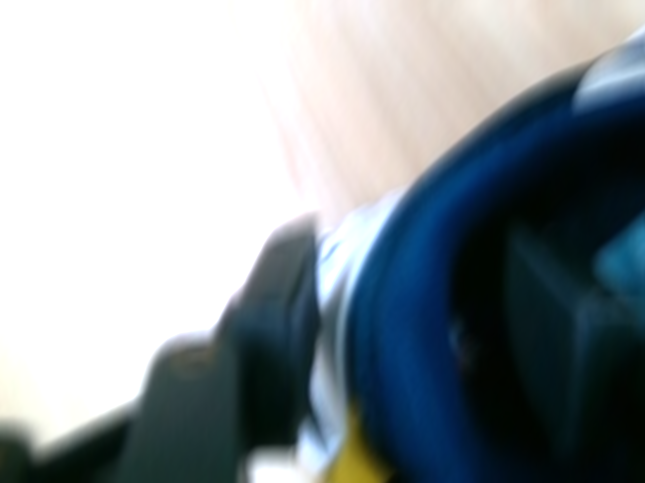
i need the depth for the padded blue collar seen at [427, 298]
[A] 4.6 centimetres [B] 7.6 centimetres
[B] 7.6 centimetres
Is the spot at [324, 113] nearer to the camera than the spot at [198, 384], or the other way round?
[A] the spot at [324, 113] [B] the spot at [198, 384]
[B] the spot at [198, 384]
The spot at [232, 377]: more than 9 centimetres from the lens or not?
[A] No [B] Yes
[A] No
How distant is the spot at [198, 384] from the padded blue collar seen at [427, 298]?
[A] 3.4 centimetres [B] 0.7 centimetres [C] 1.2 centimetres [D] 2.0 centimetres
[A] 3.4 centimetres
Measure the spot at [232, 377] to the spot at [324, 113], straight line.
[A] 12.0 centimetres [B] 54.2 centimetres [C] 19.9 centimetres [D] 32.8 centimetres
[A] 12.0 centimetres
